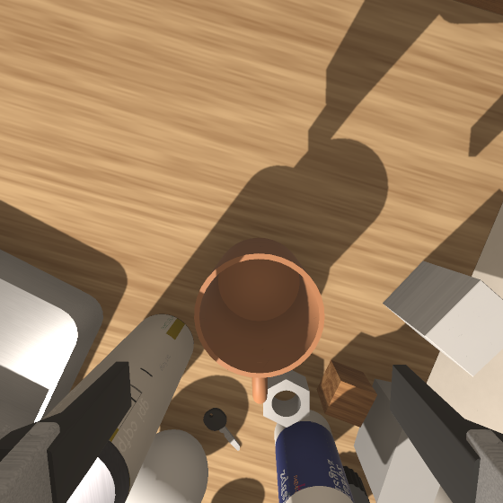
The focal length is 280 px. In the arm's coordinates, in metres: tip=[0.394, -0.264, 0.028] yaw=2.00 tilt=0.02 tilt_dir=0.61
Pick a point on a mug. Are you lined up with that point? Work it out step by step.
Mug: pixel (259, 313)
Going straight down, the gripper lands at: (258, 294)
Gap right in the picture ~ 0.000 m
Gap up in the picture ~ -0.017 m
Picture right, in the arm's axes = (cos(yaw), sin(yaw)) = (cos(2.00), sin(2.00)) = (-0.416, 0.909)
Picture up, in the arm's axes = (-sin(yaw), cos(yaw)) = (-0.909, -0.416)
Move = gap right * picture right + gap up * picture up = 0.000 * (-0.416, 0.909) + (-0.017) * (-0.909, -0.416) = (0.015, 0.007) m
Target = tip + move = (0.394, -0.264) + (0.015, 0.007) = (0.409, -0.257) m
Length of the move = sqrt(0.015**2 + 0.007**2) = 0.017 m
Lined up (within 0.02 m)? 0.017 < 0.02, so yes
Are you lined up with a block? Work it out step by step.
Block: pixel (346, 393)
Going straight down, the gripper lands at: (258, 294)
Gap right in the picture ~ 0.068 m
Gap up in the picture ~ -0.072 m
Picture right, in the arm's axes = (cos(yaw), sin(yaw)) = (cos(2.00), sin(2.00)) = (-0.416, 0.909)
Picture up, in the arm's axes = (-sin(yaw), cos(yaw)) = (-0.909, -0.416)
Move = gap right * picture right + gap up * picture up = 0.068 * (-0.416, 0.909) + (-0.072) * (-0.909, -0.416) = (0.037, 0.092) m
Target = tip + move = (0.394, -0.264) + (0.037, 0.092) = (0.431, -0.172) m
Length of the move = sqrt(0.037**2 + 0.092**2) = 0.099 m
Lined up (within 0.02 m)? 0.099 >= 0.02, so no
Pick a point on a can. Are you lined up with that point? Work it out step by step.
Can: pixel (151, 397)
Going straight down, the gripper lands at: (258, 294)
Gap right in the picture ~ -0.060 m
Gap up in the picture ~ -0.032 m
Picture right, in the arm's axes = (cos(yaw), sin(yaw)) = (cos(2.00), sin(2.00)) = (-0.416, 0.909)
Picture up, in the arm's axes = (-sin(yaw), cos(yaw)) = (-0.909, -0.416)
Move = gap right * picture right + gap up * picture up = -0.060 * (-0.416, 0.909) + (-0.032) * (-0.909, -0.416) = (0.054, -0.041) m
Target = tip + move = (0.394, -0.264) + (0.054, -0.041) = (0.448, -0.305) m
Length of the move = sqrt(0.054**2 + (-0.041)**2) = 0.068 m
Lined up (within 0.02 m)? 0.068 >= 0.02, so no
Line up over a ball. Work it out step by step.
Ball: pixel (172, 471)
Going straight down, the gripper lands at: (258, 294)
Gap right in the picture ~ -0.065 m
Gap up in the picture ~ -0.122 m
Picture right, in the arm's axes = (cos(yaw), sin(yaw)) = (cos(2.00), sin(2.00)) = (-0.416, 0.909)
Picture up, in the arm's axes = (-sin(yaw), cos(yaw)) = (-0.909, -0.416)
Move = gap right * picture right + gap up * picture up = -0.065 * (-0.416, 0.909) + (-0.122) * (-0.909, -0.416) = (0.138, -0.008) m
Target = tip + move = (0.394, -0.264) + (0.138, -0.008) = (0.532, -0.272) m
Length of the move = sqrt(0.138**2 + (-0.008)**2) = 0.138 m
Lined up already (within 0.02 m)? 0.138 >= 0.02, so no
